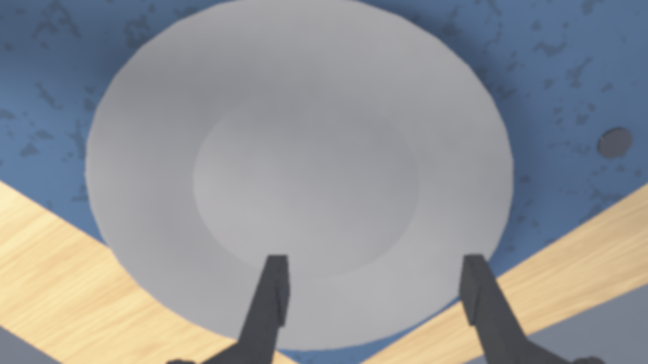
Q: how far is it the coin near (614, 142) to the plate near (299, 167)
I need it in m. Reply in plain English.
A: They're about 0.200m apart.
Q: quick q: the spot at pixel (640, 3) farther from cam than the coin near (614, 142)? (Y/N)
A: N.
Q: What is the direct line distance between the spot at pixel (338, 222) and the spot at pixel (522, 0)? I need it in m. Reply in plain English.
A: I'd say 0.173m.
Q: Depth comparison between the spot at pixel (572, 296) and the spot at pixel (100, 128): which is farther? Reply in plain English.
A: The spot at pixel (572, 296) is deeper.
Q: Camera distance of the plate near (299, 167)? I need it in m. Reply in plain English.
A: Estimated at 0.272m.
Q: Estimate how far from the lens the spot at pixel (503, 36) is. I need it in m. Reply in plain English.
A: Estimated at 0.229m.
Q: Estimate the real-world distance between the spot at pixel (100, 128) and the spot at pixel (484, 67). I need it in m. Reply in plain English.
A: Approximately 0.214m.
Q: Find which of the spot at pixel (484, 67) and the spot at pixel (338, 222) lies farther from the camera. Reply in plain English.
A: Farther: the spot at pixel (338, 222)
